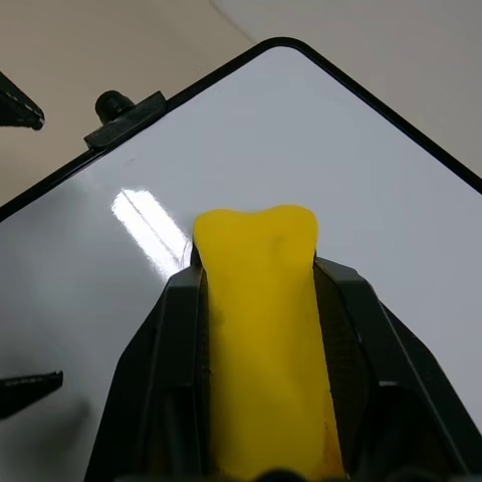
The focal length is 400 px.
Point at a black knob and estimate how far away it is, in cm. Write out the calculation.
Position in the image: (111, 104)
Opposite edges: (96, 114), (124, 96)
Span in pixels = √((124 − 96)² + (114 − 96)²) = 33 px
Physical span ≈ 1.2 cm
Distance = focal length × physical span / span in pixels = 400 × 1.2 / 33 = 14.5 cm
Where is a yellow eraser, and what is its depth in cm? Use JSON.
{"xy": [272, 409], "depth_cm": 8.2}
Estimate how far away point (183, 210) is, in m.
0.129
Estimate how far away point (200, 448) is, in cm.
6.4
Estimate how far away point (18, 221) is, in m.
0.125
